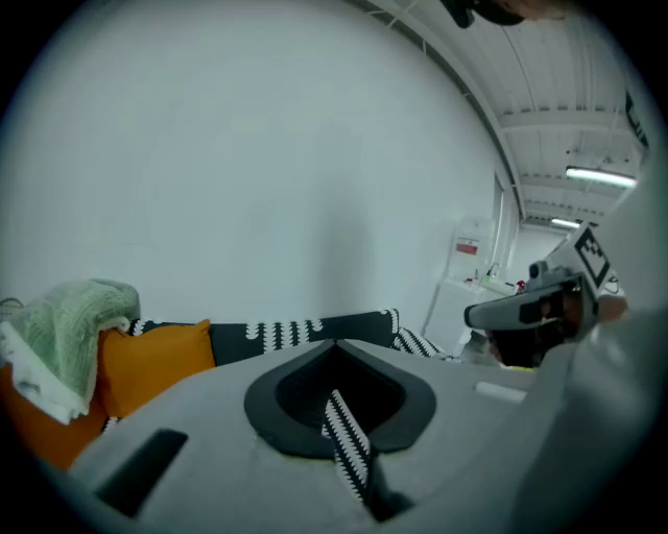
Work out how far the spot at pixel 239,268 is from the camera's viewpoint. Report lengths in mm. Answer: 503 millimetres.
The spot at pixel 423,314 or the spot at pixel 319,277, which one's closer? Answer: The spot at pixel 319,277.
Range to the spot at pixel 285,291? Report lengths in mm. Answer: 597 millimetres.
